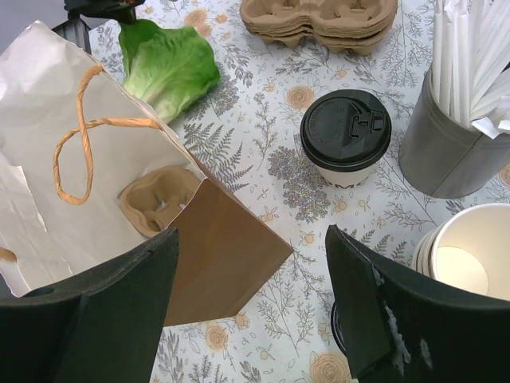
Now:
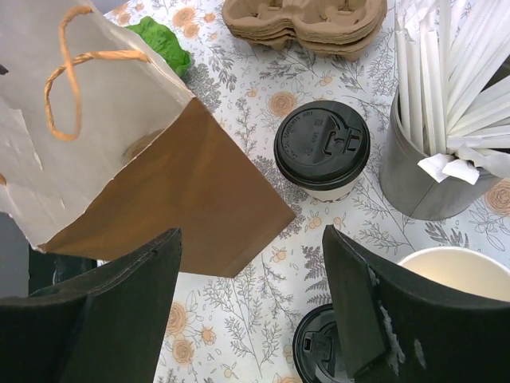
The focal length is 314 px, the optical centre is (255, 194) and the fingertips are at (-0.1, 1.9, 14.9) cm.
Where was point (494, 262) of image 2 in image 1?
out of view
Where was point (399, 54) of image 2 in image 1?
[436, 35]
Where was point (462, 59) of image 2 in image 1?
[487, 41]
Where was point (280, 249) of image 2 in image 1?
[308, 233]
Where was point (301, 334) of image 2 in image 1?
[336, 312]
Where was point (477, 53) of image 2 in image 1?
[501, 35]
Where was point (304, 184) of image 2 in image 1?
[332, 167]
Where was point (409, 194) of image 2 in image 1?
[431, 173]
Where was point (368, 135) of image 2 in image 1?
[389, 118]
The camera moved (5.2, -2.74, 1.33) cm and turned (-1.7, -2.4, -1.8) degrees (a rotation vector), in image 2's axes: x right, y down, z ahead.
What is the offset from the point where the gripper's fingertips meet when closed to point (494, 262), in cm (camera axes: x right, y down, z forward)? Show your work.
Match in image 1: out of view, so can't triangulate
Estimated depth ≈ 18.3 cm
Right of the camera ≈ 14.1 cm
Down from the camera ≈ 4.0 cm
Offset = (right, down, depth) − fingertips = (14.1, 4.0, 18.3) − (-0.1, 1.9, 14.9) = (14.2, 2.1, 3.4) cm
Would closing now pinch that exact spot? no
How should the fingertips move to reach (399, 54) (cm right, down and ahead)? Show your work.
Match in image 1: (436, 35)
Lens distortion: small
Corrected for the turn = (436, 35) rotated by (1.7, 2.4, 1.8) degrees = (462, 25)
Shift in x = 462 − 399 = 63 px
Pixels from centre = 462 − 255 = 207 px
Depth = (focal length × move right − pixels from centre × move ahead) / shift = (314 × 5.2 − 207 × 1.33) / 63 = (1632.8 − 275.31) / 63 = 1357.49 / 63 = 21.5 cm
Right of the camera ≈ 10.1 cm
Down from the camera ≈ -9.8 cm
Offset = (right, down, depth) − fingertips = (10.1, -9.8, 21.5) − (-0.1, 1.9, 14.9) = (10.2, -11.7, 6.6) cm
Would closing now pinch that exact spot? no
